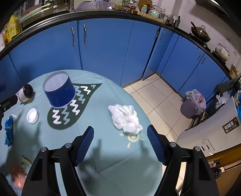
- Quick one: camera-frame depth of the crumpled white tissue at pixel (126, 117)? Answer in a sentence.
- Measured from the camera, the crumpled white tissue at pixel (126, 117) is 17.1 cm away.
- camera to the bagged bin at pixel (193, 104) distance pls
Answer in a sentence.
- The camera depth at the bagged bin at pixel (193, 104) is 80.7 cm.
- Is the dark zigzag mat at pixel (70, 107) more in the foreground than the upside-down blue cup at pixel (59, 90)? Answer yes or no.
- no
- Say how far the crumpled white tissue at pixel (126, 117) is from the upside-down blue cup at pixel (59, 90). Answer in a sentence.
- The distance of the crumpled white tissue at pixel (126, 117) from the upside-down blue cup at pixel (59, 90) is about 14.9 cm.
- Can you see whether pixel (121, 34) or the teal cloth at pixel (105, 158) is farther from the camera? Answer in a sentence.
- Measured from the camera, the farther of pixel (121, 34) and the teal cloth at pixel (105, 158) is pixel (121, 34).
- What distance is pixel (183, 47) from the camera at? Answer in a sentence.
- Pixel (183, 47) lies at roughly 76.7 cm from the camera.
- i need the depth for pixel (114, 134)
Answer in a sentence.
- Pixel (114, 134) has a depth from the camera of 17.7 cm.
